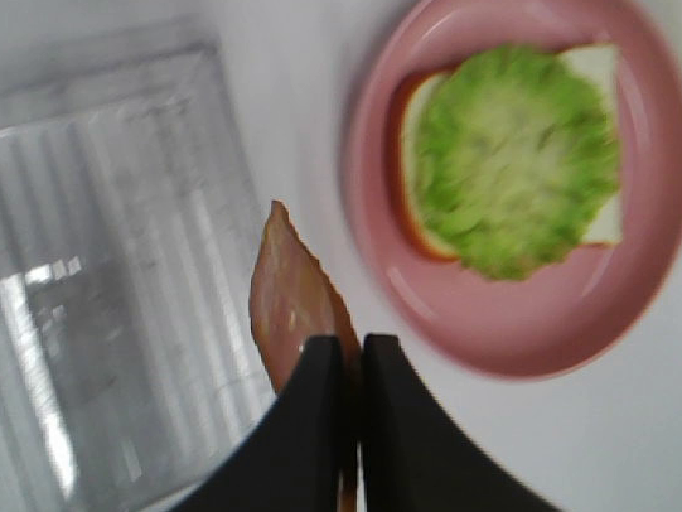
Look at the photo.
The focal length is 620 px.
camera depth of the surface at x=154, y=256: 28.8 cm.
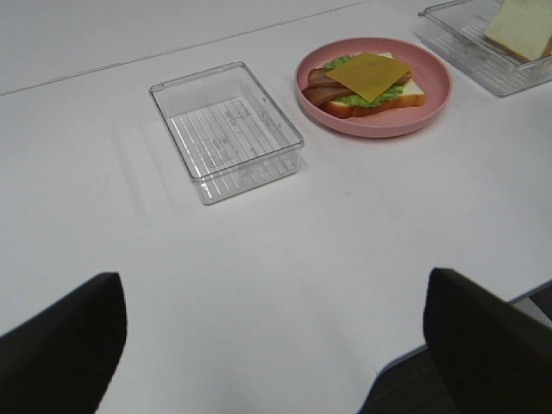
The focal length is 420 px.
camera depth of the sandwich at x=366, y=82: 56.0 cm.
